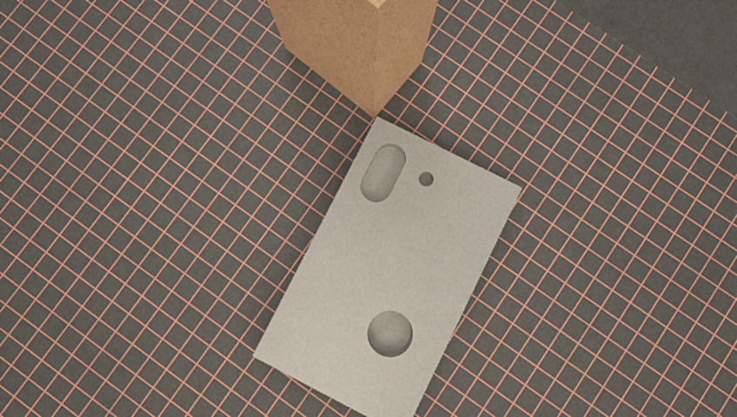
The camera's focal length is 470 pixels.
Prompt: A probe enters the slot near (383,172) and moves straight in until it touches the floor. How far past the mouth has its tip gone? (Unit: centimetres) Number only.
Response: 0.9

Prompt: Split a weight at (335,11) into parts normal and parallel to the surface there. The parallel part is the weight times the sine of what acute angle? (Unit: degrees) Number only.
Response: 90

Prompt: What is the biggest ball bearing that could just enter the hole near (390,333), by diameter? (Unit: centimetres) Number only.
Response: 3.1

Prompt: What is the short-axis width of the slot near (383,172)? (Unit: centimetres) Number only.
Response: 2.3

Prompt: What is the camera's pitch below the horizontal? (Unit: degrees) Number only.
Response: 84

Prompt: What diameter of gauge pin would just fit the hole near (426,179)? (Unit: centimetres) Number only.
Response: 1.1

